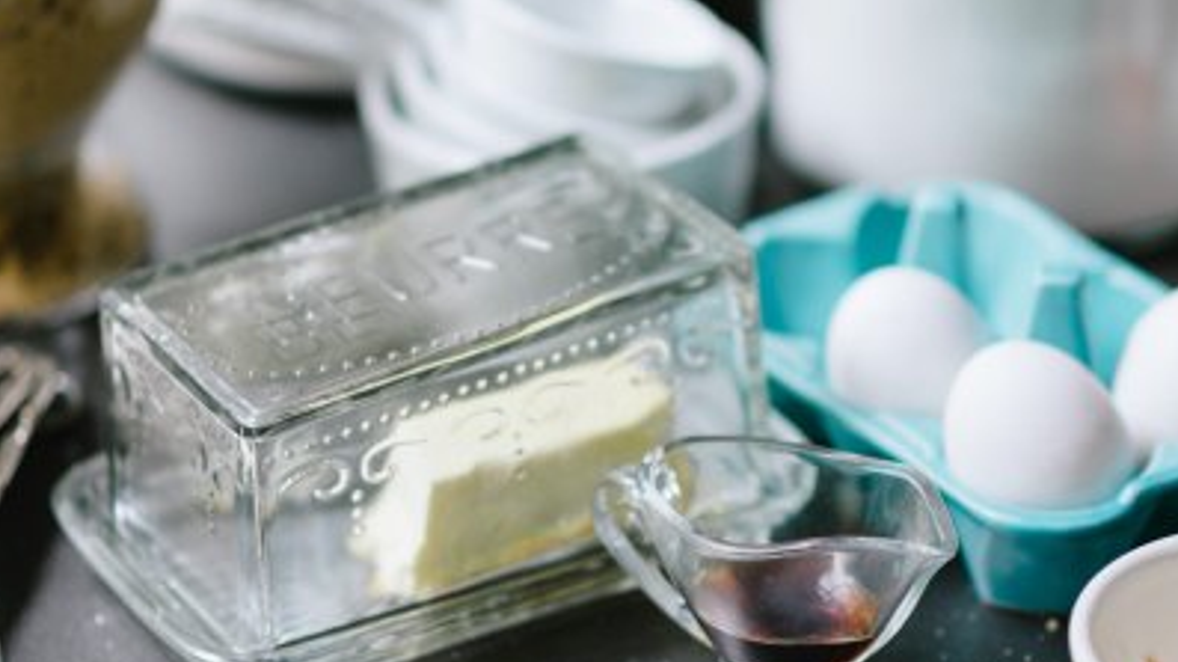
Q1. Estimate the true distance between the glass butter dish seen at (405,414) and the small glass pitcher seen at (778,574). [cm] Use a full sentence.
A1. The small glass pitcher seen at (778,574) lies at a distance from the glass butter dish seen at (405,414) of about 10.5 centimetres.

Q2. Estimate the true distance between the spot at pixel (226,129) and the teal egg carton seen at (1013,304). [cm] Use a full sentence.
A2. The teal egg carton seen at (1013,304) lies at a distance from the spot at pixel (226,129) of about 28.0 centimetres.

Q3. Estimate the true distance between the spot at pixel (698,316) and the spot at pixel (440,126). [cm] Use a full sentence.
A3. The spot at pixel (440,126) lies at a distance from the spot at pixel (698,316) of about 15.1 centimetres.

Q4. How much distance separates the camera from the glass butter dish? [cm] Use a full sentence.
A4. The image puts the glass butter dish at a depth of 102.1 centimetres.

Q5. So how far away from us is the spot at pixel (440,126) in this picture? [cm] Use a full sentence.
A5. The estimated depth of the spot at pixel (440,126) from the camera is 118.4 centimetres.

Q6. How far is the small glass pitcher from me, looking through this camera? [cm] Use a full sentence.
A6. Looking through the camera, the small glass pitcher is about 97.8 centimetres away.

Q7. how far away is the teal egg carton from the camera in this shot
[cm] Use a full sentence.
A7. The z-distance from the camera to the teal egg carton is 113.6 centimetres.

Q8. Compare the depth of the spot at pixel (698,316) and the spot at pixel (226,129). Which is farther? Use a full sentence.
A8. Checking the spot at pixel (698,316) against the spot at pixel (226,129), the farther from the camera turns out to be the spot at pixel (226,129).

